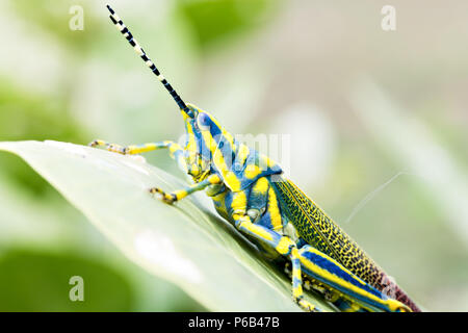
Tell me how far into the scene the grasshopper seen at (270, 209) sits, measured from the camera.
91 millimetres

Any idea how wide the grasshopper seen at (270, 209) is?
9 millimetres

